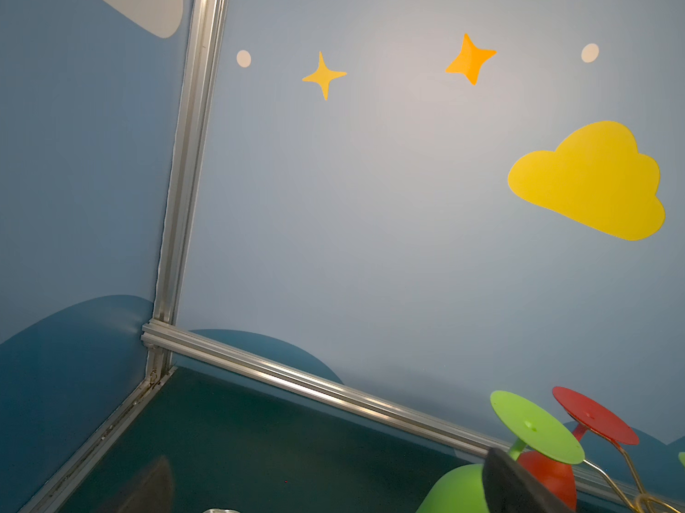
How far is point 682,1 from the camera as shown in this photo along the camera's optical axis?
17.54 inches

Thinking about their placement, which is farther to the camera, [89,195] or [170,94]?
[170,94]

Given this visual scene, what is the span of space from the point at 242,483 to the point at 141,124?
476mm

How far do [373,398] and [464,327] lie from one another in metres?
0.20

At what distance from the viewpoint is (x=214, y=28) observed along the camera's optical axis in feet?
1.47

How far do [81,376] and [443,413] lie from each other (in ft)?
2.03

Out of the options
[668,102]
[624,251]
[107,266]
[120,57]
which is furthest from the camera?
[624,251]

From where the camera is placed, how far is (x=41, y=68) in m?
0.27

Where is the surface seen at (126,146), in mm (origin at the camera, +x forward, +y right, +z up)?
(387, -271, 127)

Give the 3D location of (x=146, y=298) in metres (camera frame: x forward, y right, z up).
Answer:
(0.505, -0.336, -0.068)

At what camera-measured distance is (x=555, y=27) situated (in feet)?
1.48

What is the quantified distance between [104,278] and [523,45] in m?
0.63

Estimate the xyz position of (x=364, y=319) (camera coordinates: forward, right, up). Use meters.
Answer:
(0.560, 0.039, -0.111)

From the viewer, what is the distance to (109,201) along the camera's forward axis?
0.38 m

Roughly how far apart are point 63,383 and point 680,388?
3.296 feet

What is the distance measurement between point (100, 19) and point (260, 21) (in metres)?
0.20

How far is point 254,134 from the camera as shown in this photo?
0.48m

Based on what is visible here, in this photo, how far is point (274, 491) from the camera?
0.41 m

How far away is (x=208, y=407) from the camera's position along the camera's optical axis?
0.49 meters

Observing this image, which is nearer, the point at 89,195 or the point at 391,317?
the point at 89,195

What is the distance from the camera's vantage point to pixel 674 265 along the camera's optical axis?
529 millimetres

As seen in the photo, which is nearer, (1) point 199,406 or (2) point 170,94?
(2) point 170,94

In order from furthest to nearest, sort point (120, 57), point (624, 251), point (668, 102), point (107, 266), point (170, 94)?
point (624, 251)
point (668, 102)
point (170, 94)
point (107, 266)
point (120, 57)
